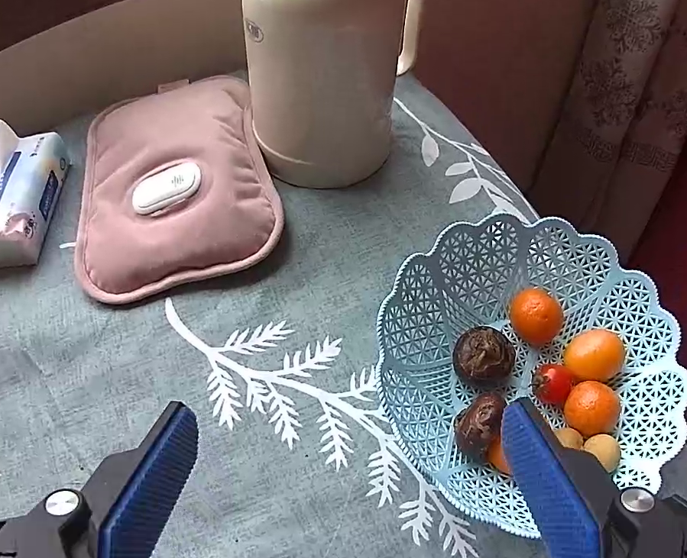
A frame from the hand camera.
Depth-wise, which is further back, the spot at [178, 185] or the spot at [153, 69]?
(A) the spot at [178, 185] (B) the spot at [153, 69]

B

What is the depth value of the spot at [668, 404]?
(A) 253 mm (B) 73 mm (C) 136 mm (D) 471 mm

A

whether the spot at [92, 219] is farther from the viewer than the spot at [400, 342]
(A) Yes (B) No

A

So how far is the spot at [153, 69] from the spot at [92, 219]?
(A) 241 mm (B) 427 mm (C) 77 mm (D) 136 mm

A

